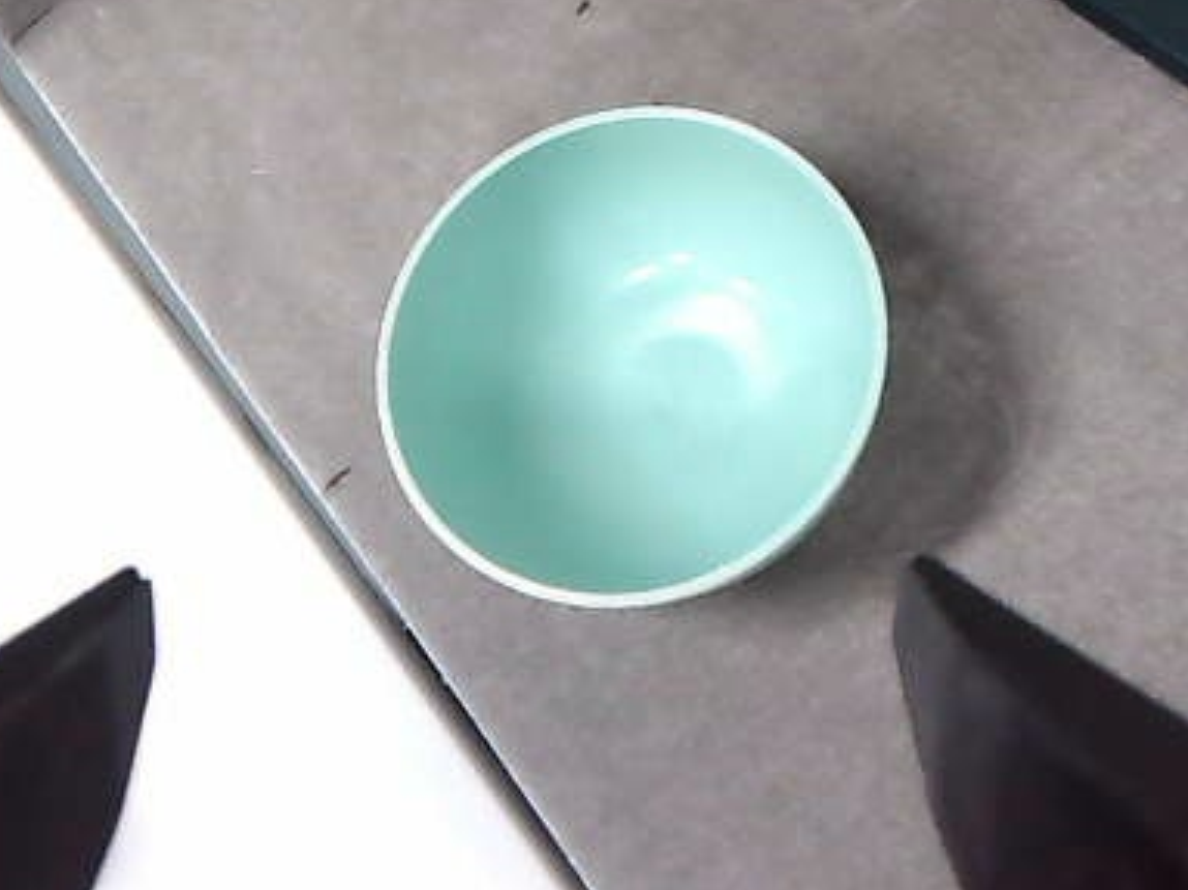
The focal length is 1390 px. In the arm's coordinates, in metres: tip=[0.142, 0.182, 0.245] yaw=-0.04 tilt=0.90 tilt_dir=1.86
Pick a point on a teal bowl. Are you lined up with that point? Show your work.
Teal bowl: pixel (634, 355)
Going straight down, the gripper lands at: (902, 834)
Offset right in the picture ~ -0.055 m
Offset up in the picture ~ 0.119 m
Picture right, in the arm's axes = (cos(yaw), sin(yaw)) = (cos(-0.04), sin(-0.04)) = (0.999, -0.040)
Picture up, in the arm's axes = (-sin(yaw), cos(yaw)) = (0.040, 0.999)
Move = offset right * picture right + offset up * picture up = -0.055 * (0.999, -0.040) + 0.119 * (0.040, 0.999) = (-0.050, 0.121) m
Target = tip + move = (0.142, 0.182) + (-0.050, 0.121) = (0.092, 0.303) m
Distance to move = sqrt((-0.050)**2 + 0.121**2) = 0.131 m
Lined up (within 0.02 m)? 0.131 >= 0.02, so no
